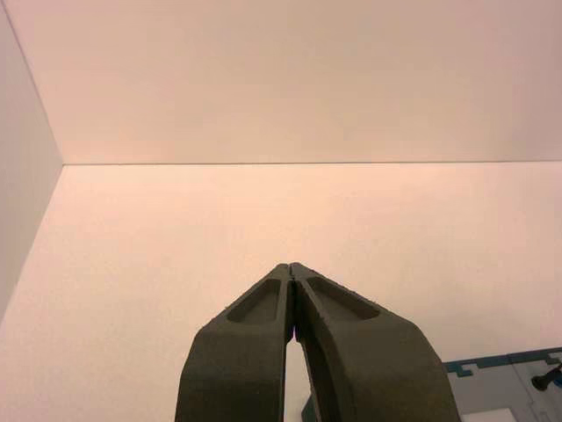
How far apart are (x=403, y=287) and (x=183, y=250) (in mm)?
318

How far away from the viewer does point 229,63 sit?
557 mm

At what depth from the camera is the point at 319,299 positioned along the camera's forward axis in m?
0.102

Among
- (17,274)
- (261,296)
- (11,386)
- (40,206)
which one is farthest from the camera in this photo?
(40,206)

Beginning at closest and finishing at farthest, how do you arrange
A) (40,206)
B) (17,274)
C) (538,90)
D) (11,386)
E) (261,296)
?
(261,296) → (11,386) → (17,274) → (40,206) → (538,90)

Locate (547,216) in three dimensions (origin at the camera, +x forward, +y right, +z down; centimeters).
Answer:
(66.5, 45.5, 1.0)

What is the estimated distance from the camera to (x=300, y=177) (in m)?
0.676

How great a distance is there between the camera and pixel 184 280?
0.516 metres

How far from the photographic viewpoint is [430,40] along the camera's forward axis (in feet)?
1.862

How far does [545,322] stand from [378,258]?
0.768 feet

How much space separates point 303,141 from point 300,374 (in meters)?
0.385

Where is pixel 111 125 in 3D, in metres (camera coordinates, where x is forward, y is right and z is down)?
(0.604, -0.274, -0.139)

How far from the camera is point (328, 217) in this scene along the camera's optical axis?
2.026 feet

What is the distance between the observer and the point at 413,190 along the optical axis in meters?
0.678

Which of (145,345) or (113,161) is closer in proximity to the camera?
(145,345)

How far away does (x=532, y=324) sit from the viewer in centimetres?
52.1

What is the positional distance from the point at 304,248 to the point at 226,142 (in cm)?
23.0

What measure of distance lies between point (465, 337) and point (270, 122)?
0.425 metres

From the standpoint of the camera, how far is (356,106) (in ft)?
2.071

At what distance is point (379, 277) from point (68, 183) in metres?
0.519

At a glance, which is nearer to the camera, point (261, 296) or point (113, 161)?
point (261, 296)

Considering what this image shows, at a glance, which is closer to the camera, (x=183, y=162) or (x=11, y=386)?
(x=11, y=386)

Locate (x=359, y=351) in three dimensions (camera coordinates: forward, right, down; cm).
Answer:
(7.6, 1.5, 2.8)
